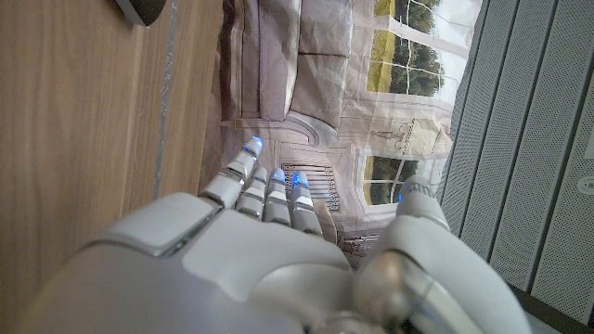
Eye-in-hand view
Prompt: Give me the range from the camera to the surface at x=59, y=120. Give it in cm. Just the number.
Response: 18

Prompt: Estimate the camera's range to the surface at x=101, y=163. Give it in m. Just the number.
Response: 0.24

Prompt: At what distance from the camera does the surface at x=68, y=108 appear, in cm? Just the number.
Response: 19

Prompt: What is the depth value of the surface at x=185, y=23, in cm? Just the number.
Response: 38

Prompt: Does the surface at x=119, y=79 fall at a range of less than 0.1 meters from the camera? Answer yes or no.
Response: No.

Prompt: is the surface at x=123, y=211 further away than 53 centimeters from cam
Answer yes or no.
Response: No.

